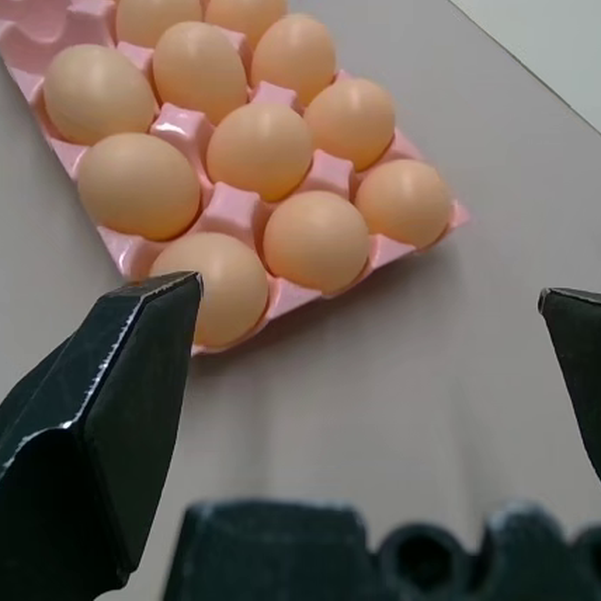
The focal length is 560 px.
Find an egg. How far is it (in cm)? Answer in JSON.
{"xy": [236, 288], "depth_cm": 18.0}
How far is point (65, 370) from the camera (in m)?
0.06
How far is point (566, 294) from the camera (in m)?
0.10
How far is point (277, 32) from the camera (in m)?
0.26
